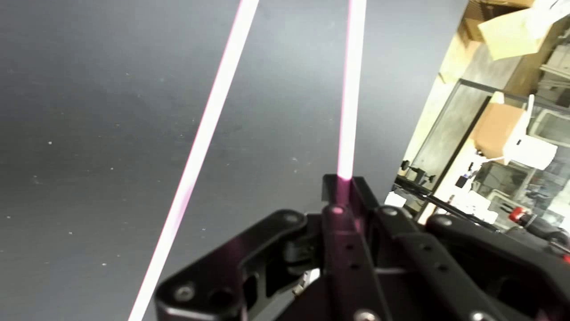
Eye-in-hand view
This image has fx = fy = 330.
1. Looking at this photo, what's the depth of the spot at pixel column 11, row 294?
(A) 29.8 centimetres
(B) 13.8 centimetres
(A) 29.8 centimetres
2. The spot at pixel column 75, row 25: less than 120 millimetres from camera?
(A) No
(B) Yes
(A) No
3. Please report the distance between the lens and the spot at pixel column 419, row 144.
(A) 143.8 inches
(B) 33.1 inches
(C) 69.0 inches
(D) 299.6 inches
(A) 143.8 inches
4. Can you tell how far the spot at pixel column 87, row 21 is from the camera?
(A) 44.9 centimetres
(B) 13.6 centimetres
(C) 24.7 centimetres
(C) 24.7 centimetres
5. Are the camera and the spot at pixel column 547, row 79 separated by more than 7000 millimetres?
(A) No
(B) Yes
(A) No
